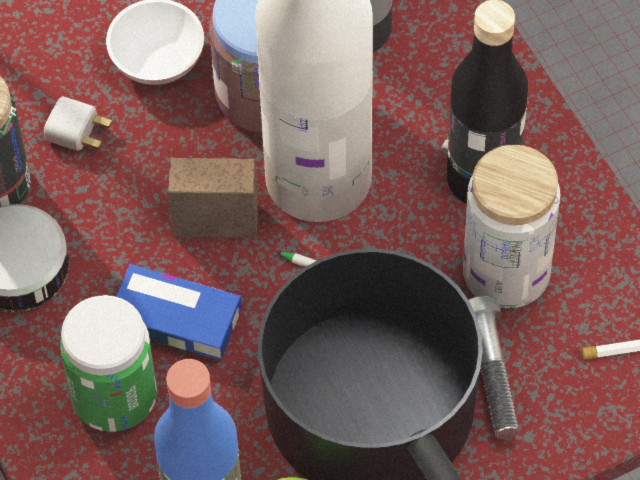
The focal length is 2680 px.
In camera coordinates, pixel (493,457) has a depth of 7 ft.
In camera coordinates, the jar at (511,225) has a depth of 7 ft.
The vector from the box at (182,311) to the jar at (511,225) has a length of 1 ft.
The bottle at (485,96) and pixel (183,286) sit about 1 ft from each other.
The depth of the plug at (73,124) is 7 ft.
